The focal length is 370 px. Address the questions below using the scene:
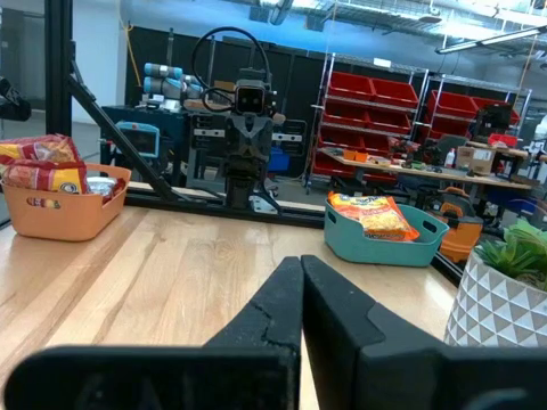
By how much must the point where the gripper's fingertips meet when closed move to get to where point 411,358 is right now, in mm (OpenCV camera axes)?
(9, -1, -67)

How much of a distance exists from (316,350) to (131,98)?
15.431 feet

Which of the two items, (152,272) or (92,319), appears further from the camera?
(152,272)

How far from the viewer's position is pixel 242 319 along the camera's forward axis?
6.7 cm

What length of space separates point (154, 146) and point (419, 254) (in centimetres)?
234.6

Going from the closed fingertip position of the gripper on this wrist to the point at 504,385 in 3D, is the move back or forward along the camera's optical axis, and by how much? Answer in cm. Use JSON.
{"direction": "back", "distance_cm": 7.4}

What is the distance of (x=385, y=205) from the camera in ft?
2.25

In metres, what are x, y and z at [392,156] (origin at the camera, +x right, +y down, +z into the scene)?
(1.074, -0.438, 3.369)

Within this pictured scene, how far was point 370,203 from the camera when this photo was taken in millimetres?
690

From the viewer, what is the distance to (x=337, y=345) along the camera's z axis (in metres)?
0.07

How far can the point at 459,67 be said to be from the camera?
495.4 cm

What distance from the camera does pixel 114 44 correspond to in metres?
4.56

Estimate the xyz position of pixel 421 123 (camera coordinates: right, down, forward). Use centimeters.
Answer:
(174.9, -96.8, 442.9)

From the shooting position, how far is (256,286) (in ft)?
1.64

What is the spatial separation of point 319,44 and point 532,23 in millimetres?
2509

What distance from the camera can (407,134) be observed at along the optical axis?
4.31m

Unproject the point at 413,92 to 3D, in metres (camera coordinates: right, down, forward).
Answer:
(1.608, -1.295, 4.299)

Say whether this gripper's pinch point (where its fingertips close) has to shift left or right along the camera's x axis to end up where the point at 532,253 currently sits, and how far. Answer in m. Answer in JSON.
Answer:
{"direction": "right", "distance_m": 0.232}

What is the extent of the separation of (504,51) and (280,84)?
302.2cm

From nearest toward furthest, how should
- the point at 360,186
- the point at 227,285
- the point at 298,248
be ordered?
1. the point at 227,285
2. the point at 298,248
3. the point at 360,186

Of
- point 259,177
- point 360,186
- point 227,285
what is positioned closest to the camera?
point 227,285

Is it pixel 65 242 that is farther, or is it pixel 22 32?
pixel 22 32

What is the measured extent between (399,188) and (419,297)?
288.6cm

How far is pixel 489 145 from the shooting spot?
368.6cm

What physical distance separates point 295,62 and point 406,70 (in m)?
1.35

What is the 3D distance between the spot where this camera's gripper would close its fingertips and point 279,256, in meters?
0.50

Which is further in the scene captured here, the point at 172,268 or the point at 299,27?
the point at 299,27
